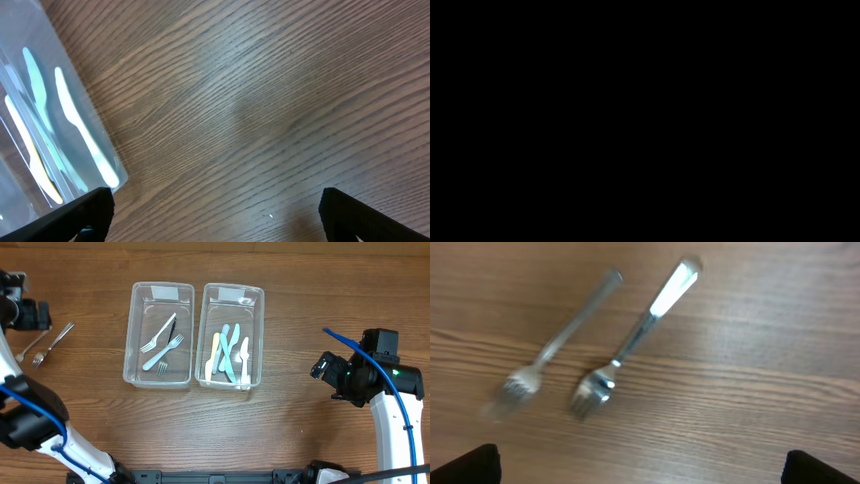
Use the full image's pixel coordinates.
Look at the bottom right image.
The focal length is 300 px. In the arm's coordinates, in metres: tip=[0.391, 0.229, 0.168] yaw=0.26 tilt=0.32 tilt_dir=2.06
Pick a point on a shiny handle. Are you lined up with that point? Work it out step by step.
Shiny handle: pixel (641, 335)
Spot straight below the gripper: (655, 363)
Offset right in the picture ≈ -0.015 m
Offset up in the picture ≈ 0.026 m
Picture right, in the arm's axes = (cos(yaw), sin(yaw)) = (cos(0.26), sin(0.26)) = (0.966, 0.257)
Picture up, in the arm's axes = (-sin(yaw), cos(yaw)) = (-0.257, 0.966)
Move = offset right * picture right + offset up * picture up = -0.015 * (0.966, 0.257) + 0.026 * (-0.257, 0.966) = (-0.021, 0.021) m
Target = tip + move = (0.391, 0.229) + (-0.021, 0.021) = (0.370, 0.250) m
Distance to move = sqrt((-0.021)^2 + 0.021^2) = 0.030 m
Lined up (within 0.02 m)? 0.030 >= 0.02, so no
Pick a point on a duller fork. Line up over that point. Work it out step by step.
Duller fork: pixel (562, 335)
Spot straight below the gripper: (655, 363)
Offset right in the picture ≈ -0.089 m
Offset up in the picture ≈ 0.025 m
Picture right, in the arm's axes = (cos(yaw), sin(yaw)) = (cos(0.26), sin(0.26)) = (0.966, 0.257)
Picture up, in the arm's axes = (-sin(yaw), cos(yaw)) = (-0.257, 0.966)
Move = offset right * picture right + offset up * picture up = -0.089 * (0.966, 0.257) + 0.025 * (-0.257, 0.966) = (-0.092, 0.001) m
Target = tip + move = (0.391, 0.229) + (-0.092, 0.001) = (0.299, 0.230) m
Distance to move = sqrt((-0.092)^2 + 0.001^2) = 0.092 m
Lined up before the move (within 0.02 m)? 0.092 >= 0.02, so no
